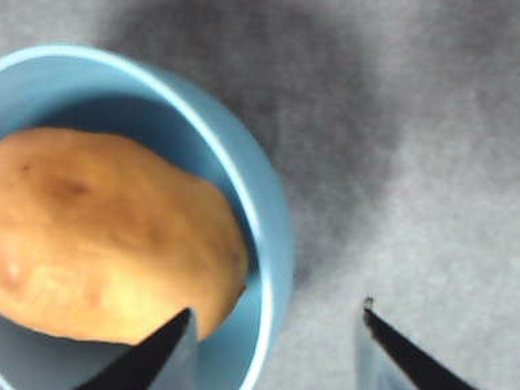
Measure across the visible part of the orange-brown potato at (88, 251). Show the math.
Actual size ≈ 6.0 cm
Opposite edges: (77, 338), (104, 134)
Apparent size = √((104 - 77)² + (338 - 134)²) = 206 px
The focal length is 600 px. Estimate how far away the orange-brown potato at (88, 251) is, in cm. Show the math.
Distance from the camera = focal length × actual size / apparent size = 600 × 6.0 / 206 = 17.5 cm
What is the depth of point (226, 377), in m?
0.183
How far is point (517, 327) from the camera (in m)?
0.185
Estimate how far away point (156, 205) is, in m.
0.172
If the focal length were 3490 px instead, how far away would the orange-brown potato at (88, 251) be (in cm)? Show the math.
Distance from the camera = focal length × actual size / apparent size = 3490 × 6.0 / 206 = 101.7 cm
